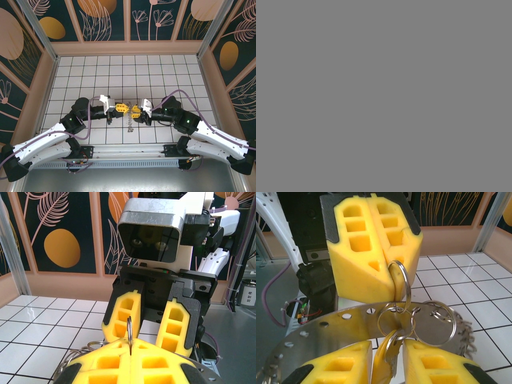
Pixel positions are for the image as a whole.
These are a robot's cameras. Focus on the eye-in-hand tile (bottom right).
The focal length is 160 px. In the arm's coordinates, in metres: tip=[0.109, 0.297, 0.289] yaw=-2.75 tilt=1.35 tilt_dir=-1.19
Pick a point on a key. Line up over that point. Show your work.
Key: pixel (386, 364)
Going straight down, the gripper lands at: (387, 347)
Offset right in the image ≈ -0.001 m
Offset up in the image ≈ -0.010 m
Image right, in the arm's axes = (cos(yaw), sin(yaw)) = (cos(-2.75), sin(-2.75)) = (-0.924, -0.382)
Image up, in the arm's axes = (-sin(yaw), cos(yaw)) = (0.382, -0.924)
Move = offset right · image right + offset up · image up = -0.001 · (-0.924, -0.382) + (-0.010) · (0.382, -0.924) = (-0.003, 0.010) m
New position = tip + move = (0.109, 0.297) + (-0.003, 0.010) = (0.106, 0.307) m
Length of the move = √((-0.003)² + 0.010²) = 0.010 m
Lined up before moving (within 0.02 m)? 0.010 < 0.02, so yes
